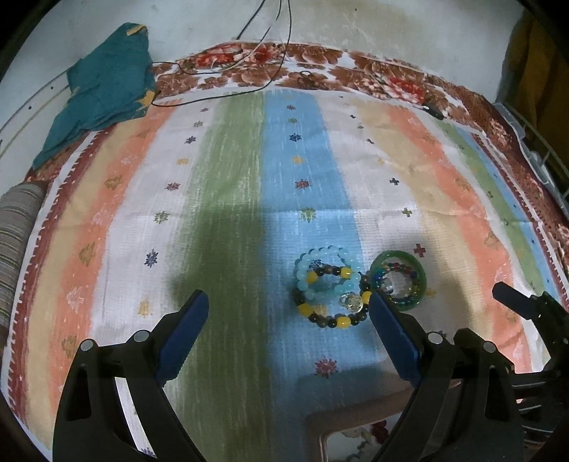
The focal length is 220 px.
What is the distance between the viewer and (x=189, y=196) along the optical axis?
0.272 m

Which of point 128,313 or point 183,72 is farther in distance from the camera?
point 183,72

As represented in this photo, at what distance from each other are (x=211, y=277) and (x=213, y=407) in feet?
0.436

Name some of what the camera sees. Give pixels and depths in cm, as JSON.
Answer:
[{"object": "striped cloth", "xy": [231, 213], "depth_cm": 26.3}]

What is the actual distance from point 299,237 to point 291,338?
0.373 ft

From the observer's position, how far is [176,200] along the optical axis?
26.6cm

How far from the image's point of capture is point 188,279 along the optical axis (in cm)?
21.0

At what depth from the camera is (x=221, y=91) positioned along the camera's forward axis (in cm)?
46.5

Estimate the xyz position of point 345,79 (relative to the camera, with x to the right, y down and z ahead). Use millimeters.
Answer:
(179, -485, 537)

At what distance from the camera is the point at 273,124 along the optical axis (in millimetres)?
375

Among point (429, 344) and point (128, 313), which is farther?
point (128, 313)

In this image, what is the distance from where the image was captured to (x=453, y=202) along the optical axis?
30.0cm

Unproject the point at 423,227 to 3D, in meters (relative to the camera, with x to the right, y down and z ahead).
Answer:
(0.190, -0.010, 0.266)

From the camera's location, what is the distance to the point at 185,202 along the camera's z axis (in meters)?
0.265

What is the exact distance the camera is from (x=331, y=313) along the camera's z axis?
8.13 inches

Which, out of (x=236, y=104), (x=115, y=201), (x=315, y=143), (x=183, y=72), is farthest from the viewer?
(x=183, y=72)

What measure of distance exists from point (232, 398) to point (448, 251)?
31.6 cm

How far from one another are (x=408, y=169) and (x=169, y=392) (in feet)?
1.519
